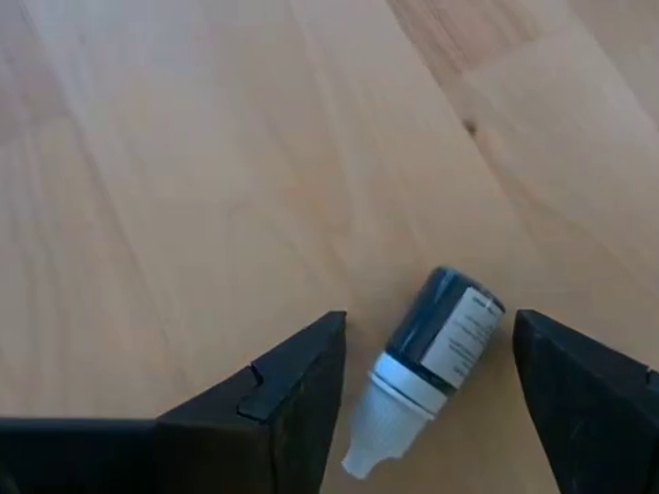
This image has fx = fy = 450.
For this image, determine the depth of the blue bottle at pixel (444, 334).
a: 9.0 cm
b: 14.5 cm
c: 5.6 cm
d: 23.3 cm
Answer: a
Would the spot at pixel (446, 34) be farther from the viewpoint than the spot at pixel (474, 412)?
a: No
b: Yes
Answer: b
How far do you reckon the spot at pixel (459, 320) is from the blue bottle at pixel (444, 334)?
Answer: 0.4 cm
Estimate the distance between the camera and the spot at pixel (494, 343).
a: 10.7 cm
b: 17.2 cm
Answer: a
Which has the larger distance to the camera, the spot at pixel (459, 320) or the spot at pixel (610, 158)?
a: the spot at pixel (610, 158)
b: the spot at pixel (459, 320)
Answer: a
